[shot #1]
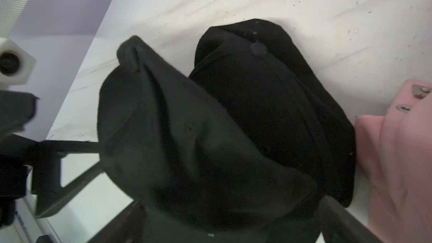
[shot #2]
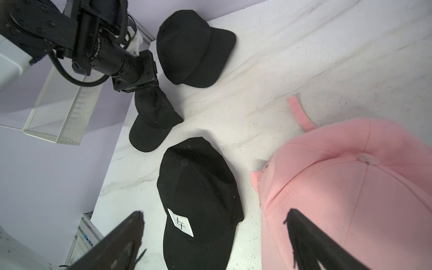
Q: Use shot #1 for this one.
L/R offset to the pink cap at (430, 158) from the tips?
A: 10.6 centimeters to the right.
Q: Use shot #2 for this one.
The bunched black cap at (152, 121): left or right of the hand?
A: Left.
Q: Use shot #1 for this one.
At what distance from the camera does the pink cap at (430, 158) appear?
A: 10.0 centimeters.
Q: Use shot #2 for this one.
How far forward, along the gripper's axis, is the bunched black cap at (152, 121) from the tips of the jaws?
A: 32.6 centimeters.
